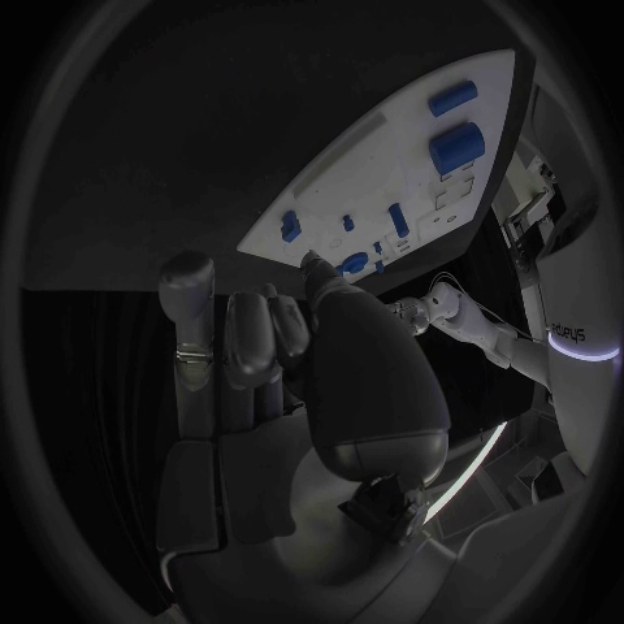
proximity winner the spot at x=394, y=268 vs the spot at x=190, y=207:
The spot at x=190, y=207
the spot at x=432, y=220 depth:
27 cm
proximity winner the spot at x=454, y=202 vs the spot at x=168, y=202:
The spot at x=168, y=202
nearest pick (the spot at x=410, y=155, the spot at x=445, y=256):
The spot at x=410, y=155
